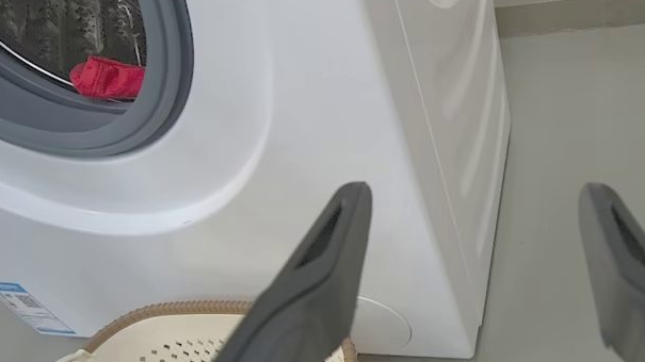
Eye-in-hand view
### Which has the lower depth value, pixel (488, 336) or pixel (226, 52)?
pixel (226, 52)

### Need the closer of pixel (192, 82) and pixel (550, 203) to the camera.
pixel (192, 82)

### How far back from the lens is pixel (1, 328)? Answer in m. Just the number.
0.913

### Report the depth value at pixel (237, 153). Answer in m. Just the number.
0.456

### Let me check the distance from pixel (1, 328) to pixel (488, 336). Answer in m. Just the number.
0.732

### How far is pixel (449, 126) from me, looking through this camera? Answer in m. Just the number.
0.470

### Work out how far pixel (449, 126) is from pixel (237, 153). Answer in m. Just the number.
0.183

